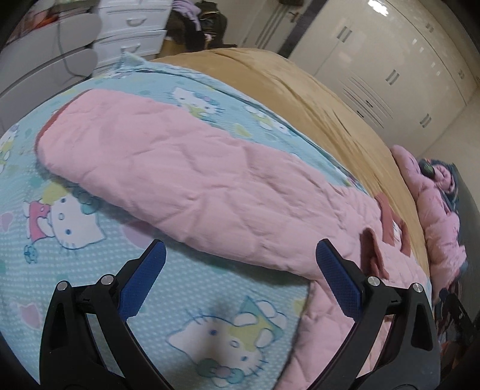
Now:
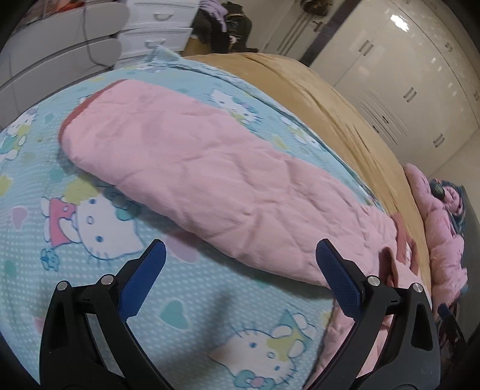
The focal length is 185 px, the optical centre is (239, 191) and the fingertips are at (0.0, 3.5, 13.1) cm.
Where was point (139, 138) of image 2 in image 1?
[97, 140]
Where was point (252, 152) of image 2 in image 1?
[201, 141]
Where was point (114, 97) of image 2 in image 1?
[79, 107]
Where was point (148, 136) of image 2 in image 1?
[104, 138]
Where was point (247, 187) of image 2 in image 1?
[193, 174]
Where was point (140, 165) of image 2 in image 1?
[96, 163]
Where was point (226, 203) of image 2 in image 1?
[168, 189]
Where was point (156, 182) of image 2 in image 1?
[107, 176]
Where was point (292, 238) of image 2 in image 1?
[241, 221]
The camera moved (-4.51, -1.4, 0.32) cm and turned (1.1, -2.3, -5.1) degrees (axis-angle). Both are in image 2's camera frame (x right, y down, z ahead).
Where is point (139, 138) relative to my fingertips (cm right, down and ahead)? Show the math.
In image 1: (97, 140)
Lens distortion: too large to triangulate
Depth by eye ≈ 15.0 cm
Right of the camera ≈ -9.4 cm
Down from the camera ≈ -4.9 cm
From the fingertips = (right, down, depth) − fingertips = (-9.4, -4.9, 15.0) − (0.0, 3.5, 13.1) = (-9.4, -8.4, 1.9) cm
Between the fingers? no
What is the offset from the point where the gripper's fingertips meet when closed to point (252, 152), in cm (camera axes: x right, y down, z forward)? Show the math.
In image 1: (201, 141)
Lens distortion: small
Corrected for the turn = (201, 141) rotated by (-1.1, 2.3, 5.1) degrees = (213, 142)
Disparity in x = 213 − 252 = -39 px
Pixels from centre = 213 − 239 = -26 px
Depth = (focal length × move right − pixels from centre × move ahead) / disparity = (185 × (-4.51) − (-26) × 0.32) / (-39) = (-834.35 − (-8.32)) / (-39) = -826.03 / (-39) = 21.2 cm
Right of the camera = (x − centre x) × depth / focal length = (252 − 239) × 21.2 / 185 = 1.5 cm
Down from the camera = (y − centre y) × depth / focal length = (152 − 191) × 21.2 / 185 = -4.5 cm
From the fingertips = (right, down, depth) − fingertips = (1.5, -4.5, 21.2) − (0.0, 3.5, 13.1) = (1.5, -8.0, 8.1) cm
Between the fingers? no
